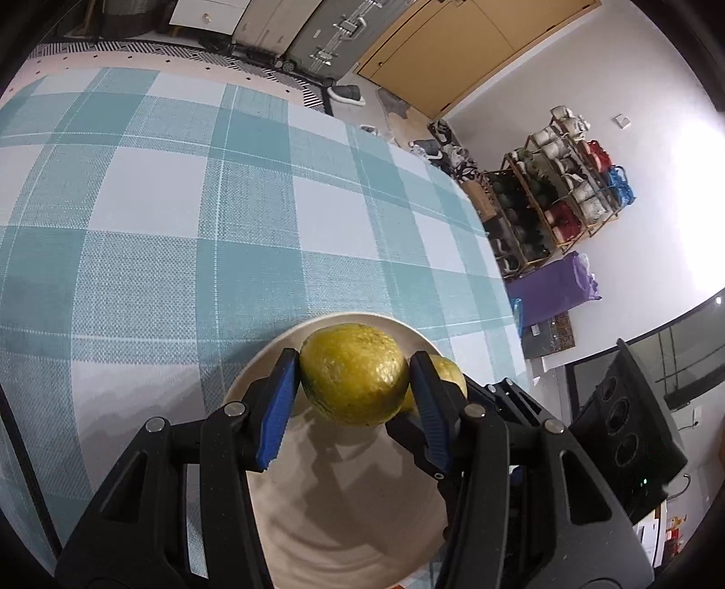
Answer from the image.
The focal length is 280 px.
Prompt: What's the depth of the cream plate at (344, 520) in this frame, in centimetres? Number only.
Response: 14.9

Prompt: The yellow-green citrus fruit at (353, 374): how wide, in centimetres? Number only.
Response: 4.6

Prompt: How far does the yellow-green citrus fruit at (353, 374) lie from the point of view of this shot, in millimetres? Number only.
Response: 105

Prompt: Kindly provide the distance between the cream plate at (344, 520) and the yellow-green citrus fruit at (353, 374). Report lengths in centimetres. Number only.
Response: 14.5

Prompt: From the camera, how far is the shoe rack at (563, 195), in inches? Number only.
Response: 51.7

